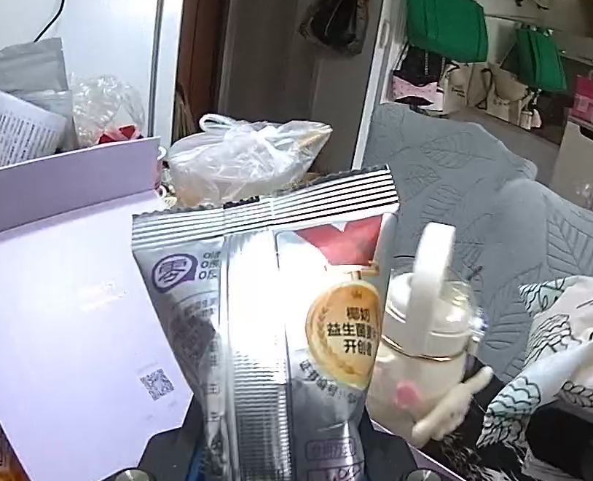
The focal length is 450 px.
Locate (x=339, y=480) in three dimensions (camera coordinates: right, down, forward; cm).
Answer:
(0.9, 4.6, 7.6)

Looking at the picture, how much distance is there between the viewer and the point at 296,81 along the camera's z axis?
111.38 inches

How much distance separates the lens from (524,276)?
21.42 inches

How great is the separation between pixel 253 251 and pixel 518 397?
0.080 m

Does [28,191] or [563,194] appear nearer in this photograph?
[28,191]

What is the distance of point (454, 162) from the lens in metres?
0.871

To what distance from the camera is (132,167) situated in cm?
38.9

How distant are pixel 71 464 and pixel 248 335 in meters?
0.221

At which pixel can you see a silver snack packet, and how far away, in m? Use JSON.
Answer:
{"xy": [275, 370], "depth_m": 0.080}

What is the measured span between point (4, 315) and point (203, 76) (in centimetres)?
381.2

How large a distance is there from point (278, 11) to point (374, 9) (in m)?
1.323

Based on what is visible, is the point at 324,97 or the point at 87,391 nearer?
the point at 87,391

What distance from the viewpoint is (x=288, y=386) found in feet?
0.260

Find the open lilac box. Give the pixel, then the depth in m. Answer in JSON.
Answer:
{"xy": [71, 312], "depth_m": 0.294}

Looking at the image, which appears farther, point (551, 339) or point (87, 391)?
point (87, 391)

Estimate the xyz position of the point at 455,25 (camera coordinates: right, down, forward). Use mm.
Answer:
(696, -947, 1703)

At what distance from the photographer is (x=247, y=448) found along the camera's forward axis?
0.076 metres

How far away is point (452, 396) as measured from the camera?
305mm

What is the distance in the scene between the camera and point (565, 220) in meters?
0.527
